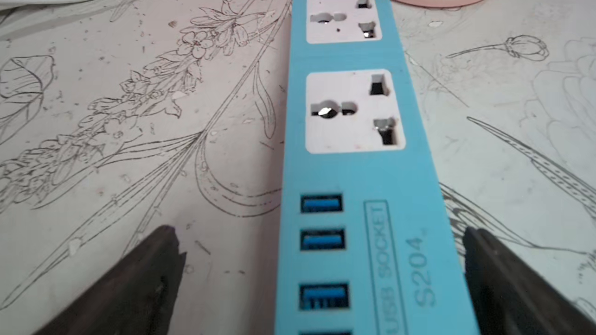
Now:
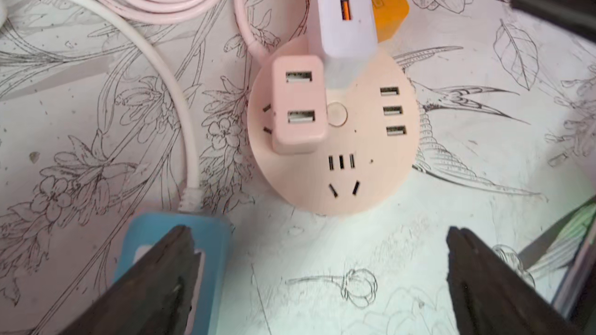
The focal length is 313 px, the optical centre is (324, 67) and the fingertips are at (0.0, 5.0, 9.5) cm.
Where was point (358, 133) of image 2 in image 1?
out of view
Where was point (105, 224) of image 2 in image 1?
[249, 51]
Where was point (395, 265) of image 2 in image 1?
[552, 27]
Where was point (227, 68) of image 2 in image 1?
out of view
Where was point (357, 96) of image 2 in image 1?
out of view
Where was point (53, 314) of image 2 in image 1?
[218, 118]
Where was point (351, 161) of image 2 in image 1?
out of view
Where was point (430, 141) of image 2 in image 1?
out of view
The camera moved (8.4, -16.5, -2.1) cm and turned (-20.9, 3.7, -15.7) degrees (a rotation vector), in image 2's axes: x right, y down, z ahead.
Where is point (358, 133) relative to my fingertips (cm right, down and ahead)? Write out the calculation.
In image 1: out of view, so can't triangulate
Depth ~ 18.9 cm
Right of the camera ~ 2.1 cm
Down from the camera ~ 3.7 cm
Offset = (right, down, depth) - fingertips = (2.1, 3.7, 18.9) - (0.0, 5.0, 9.5) = (2.1, -1.3, 9.4) cm
Between the fingers? no
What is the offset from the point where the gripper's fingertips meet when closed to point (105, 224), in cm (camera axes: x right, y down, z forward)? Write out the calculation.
In image 1: (249, 51)
Lens distortion: small
With the camera's turn undone = (249, 51) rotated by (20.9, -3.7, 15.7) degrees = (243, -98)
Disparity in y = -98 - 224 = -322 px
Pixels from centre = -98 - 67 = -165 px
Depth = (focal length * move down - pixels from centre * move ahead) / disparity = (313 * (-16.5) - (-165) * (-2.1)) / (-322) = (-5164.5 - 346.5) / (-322) = -5511 / (-322) = 17.1 cm
Right of the camera ~ -12.0 cm
Down from the camera ~ 8.1 cm
Offset = (right, down, depth) - fingertips = (-12.0, 8.1, 17.1) - (0.0, 5.0, 9.5) = (-12.0, 3.1, 7.6) cm
Between the fingers? no
